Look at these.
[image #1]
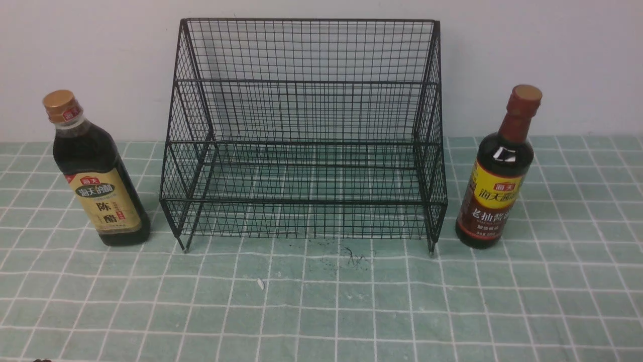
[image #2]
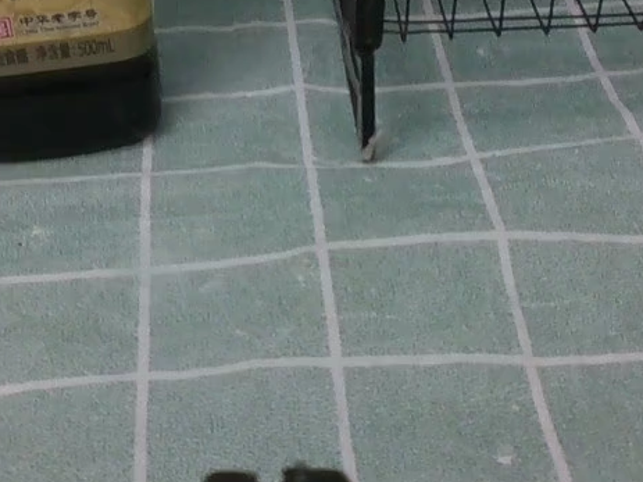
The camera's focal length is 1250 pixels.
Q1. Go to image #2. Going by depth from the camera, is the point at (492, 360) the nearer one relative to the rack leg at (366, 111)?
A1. yes

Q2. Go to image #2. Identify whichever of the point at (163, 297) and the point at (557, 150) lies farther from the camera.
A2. the point at (557, 150)

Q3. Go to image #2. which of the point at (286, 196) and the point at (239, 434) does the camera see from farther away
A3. the point at (286, 196)

